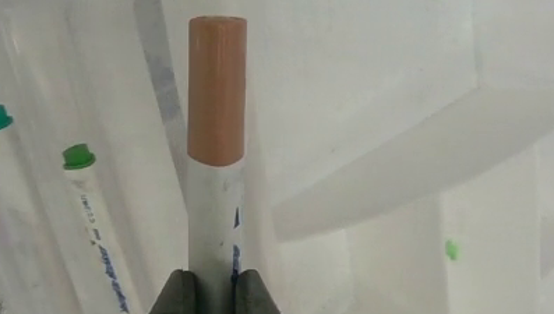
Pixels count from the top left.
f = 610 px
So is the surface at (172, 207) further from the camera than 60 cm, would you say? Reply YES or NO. NO
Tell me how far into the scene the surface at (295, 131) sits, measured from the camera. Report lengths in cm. around 22.2 cm
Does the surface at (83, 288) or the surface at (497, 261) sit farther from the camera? the surface at (497, 261)
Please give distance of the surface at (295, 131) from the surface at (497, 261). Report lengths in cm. around 11.3 cm
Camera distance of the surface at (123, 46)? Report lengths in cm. around 23.9 cm
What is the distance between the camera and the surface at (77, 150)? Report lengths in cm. around 22.4 cm
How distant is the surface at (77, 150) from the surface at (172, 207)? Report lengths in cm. around 5.1 cm
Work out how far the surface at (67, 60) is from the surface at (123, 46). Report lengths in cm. around 2.3 cm
